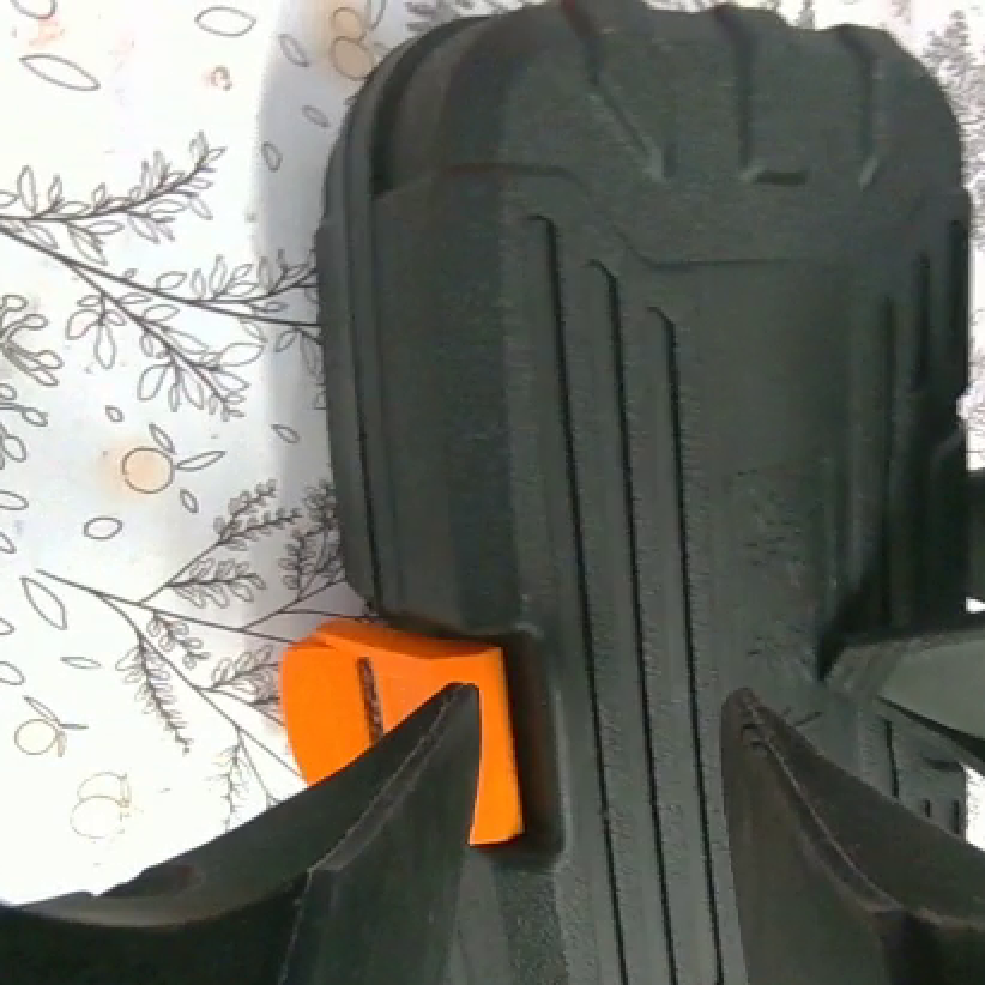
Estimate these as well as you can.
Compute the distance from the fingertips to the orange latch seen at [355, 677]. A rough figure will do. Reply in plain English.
2 inches away.

